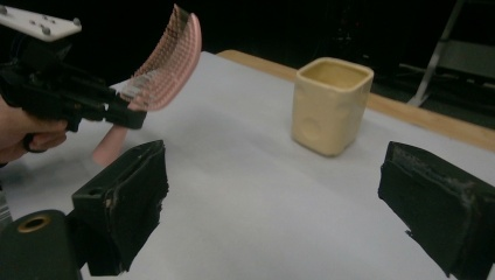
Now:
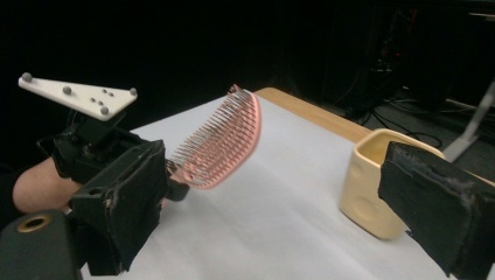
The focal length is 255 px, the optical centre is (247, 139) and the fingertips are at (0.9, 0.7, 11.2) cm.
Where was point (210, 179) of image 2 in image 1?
[162, 98]
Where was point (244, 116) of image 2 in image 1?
[187, 32]
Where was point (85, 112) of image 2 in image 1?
[25, 32]
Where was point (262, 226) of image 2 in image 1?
[221, 157]
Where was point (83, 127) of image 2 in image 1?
[25, 52]
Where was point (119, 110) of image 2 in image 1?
[63, 35]
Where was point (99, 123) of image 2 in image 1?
[42, 45]
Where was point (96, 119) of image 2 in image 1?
[38, 39]
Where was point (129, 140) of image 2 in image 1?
[80, 76]
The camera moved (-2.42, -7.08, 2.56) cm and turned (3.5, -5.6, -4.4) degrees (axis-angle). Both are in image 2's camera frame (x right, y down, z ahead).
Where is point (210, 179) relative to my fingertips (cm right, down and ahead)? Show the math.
In image 1: (162, 98)
Lens distortion: small
With the camera's turn undone = (162, 98) rotated by (-3.5, 5.6, 4.4) degrees = (192, 109)
Shift in y = 109 - 179 = -70 px
Pixels from centre = 109 - 139 = -30 px
Depth = (focal length · move down - pixels from centre · move ahead) / shift = (255 · (-7.08) - (-30) · 2.56) / (-70) = (-1805.4 - (-76.8)) / (-70) = -1728.6 / (-70) = 24.7 cm
Right of the camera = (x - centre x) · depth / focal length = (210 - 247) · 24.7 / 255 = -3.6 cm
Down from the camera = (y - centre y) · depth / focal length = (179 - 139) · 24.7 / 255 = 3.9 cm
Offset = (right, down, depth) - fingertips = (-3.6, 3.9, 24.7) - (0.9, 0.7, 11.2) = (-4.5, 3.2, 13.5) cm
Is that point where the fingertips would close? no
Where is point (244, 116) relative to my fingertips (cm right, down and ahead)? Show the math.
In image 1: (187, 32)
Lens distortion: small
With the camera's turn undone = (187, 32) rotated by (-3.5, 5.6, 4.4) degrees = (221, 48)
Shift in y = 48 - 116 = -68 px
Pixels from centre = 48 - 139 = -91 px
Depth = (focal length · move down - pixels from centre · move ahead) / shift = (255 · (-7.08) - (-91) · 2.56) / (-68) = (-1805.4 - (-232.96)) / (-68) = -1572.44 / (-68) = 23.1 cm
Right of the camera = (x - centre x) · depth / focal length = (244 - 247) · 23.1 / 255 = -0.3 cm
Down from the camera = (y - centre y) · depth / focal length = (116 - 139) · 23.1 / 255 = -2.1 cm
Offset = (right, down, depth) - fingertips = (-0.3, -2.1, 23.1) - (0.9, 0.7, 11.2) = (-1.2, -2.8, 11.9) cm
Is that point where the fingertips would close? no
